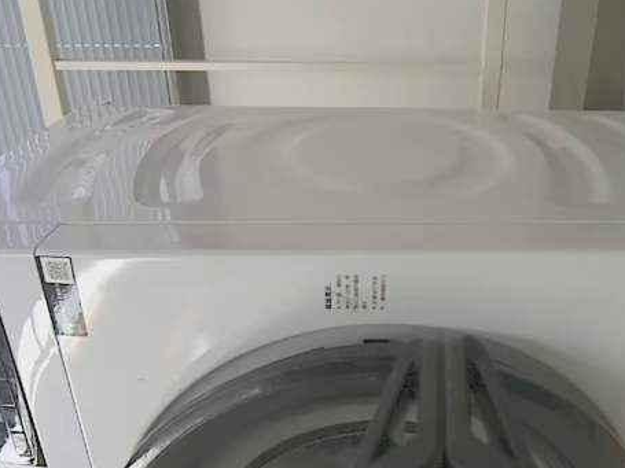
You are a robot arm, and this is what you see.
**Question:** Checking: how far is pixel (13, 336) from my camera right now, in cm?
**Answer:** Around 50 cm.

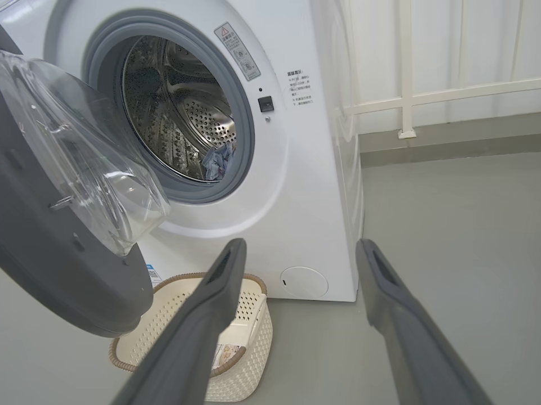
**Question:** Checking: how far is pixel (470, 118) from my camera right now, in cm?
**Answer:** Around 110 cm.

